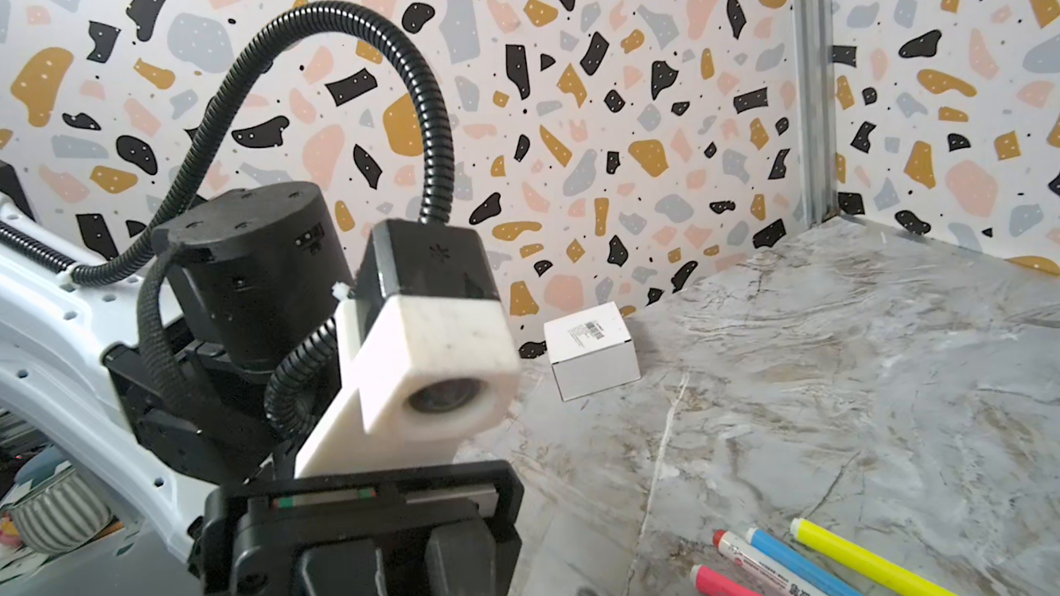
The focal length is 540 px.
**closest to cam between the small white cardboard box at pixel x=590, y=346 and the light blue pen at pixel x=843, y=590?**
The light blue pen

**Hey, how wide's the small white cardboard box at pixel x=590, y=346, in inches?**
3.6 inches

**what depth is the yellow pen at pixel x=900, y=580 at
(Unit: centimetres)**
33.6 centimetres

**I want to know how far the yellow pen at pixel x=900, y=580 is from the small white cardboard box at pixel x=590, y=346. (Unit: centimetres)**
32.2 centimetres

